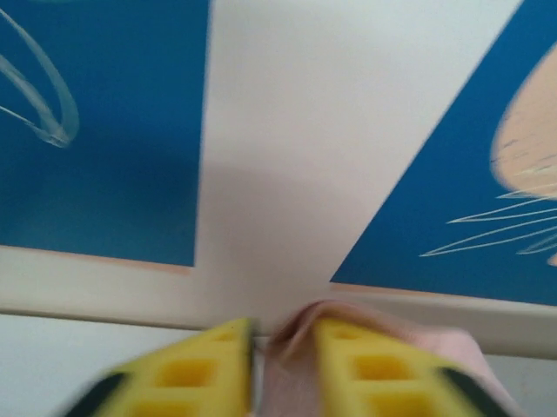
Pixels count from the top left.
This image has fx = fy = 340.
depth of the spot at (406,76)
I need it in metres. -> 0.158 metres or so.
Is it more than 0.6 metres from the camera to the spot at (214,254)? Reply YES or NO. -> NO.
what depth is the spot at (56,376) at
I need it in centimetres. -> It's about 33.1 centimetres away.
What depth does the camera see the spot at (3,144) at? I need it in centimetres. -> Close to 19.1 centimetres.
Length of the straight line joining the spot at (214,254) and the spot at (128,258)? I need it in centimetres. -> 7.3 centimetres or so.
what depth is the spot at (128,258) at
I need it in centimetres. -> 28.0 centimetres from the camera.
